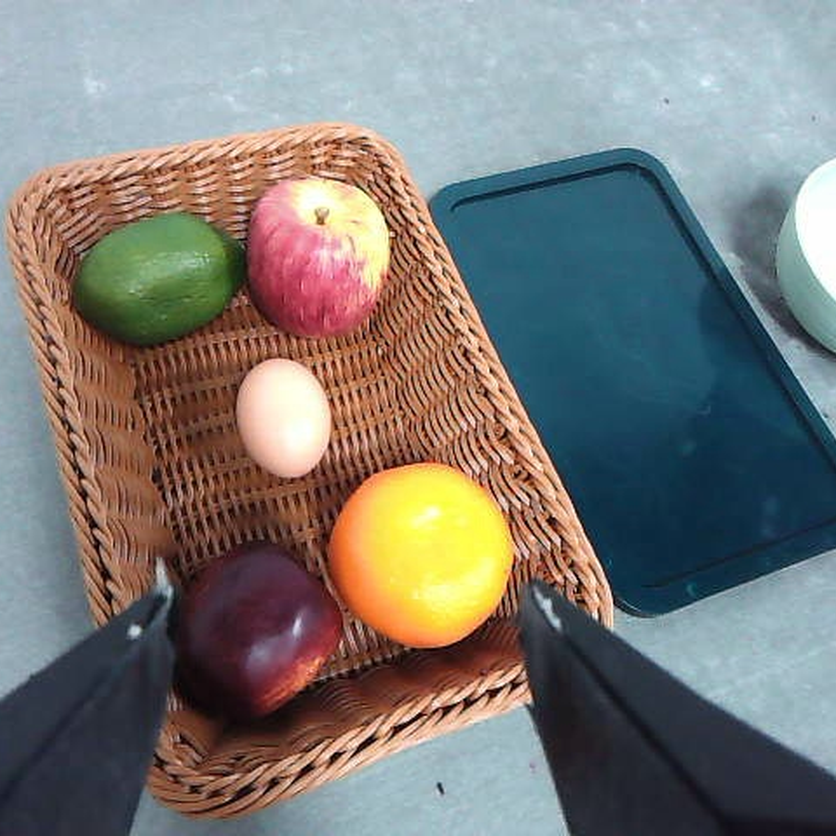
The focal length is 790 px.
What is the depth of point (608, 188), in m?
0.50
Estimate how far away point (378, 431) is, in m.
0.41
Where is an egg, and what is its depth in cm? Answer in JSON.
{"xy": [283, 410], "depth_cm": 35.9}
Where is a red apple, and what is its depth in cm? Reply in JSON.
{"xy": [317, 230], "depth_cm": 36.4}
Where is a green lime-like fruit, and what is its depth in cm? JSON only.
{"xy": [162, 274], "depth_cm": 36.7}
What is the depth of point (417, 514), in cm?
32.3
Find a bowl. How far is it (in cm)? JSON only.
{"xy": [835, 235], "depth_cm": 51.2}
